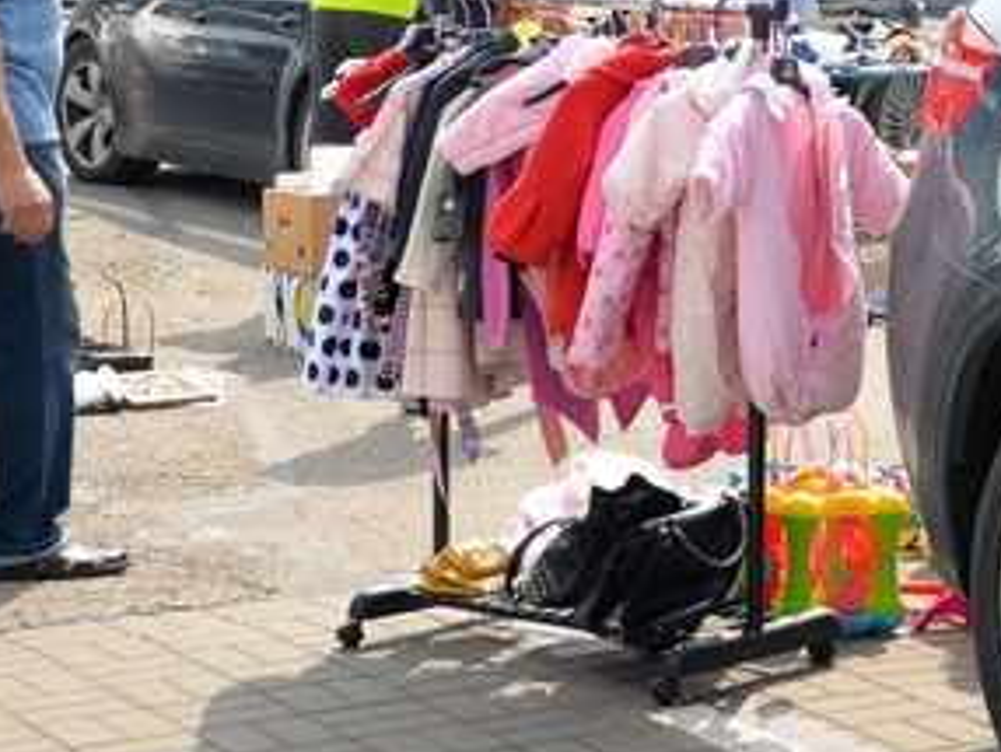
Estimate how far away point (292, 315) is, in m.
9.875
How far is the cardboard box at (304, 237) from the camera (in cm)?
954.7
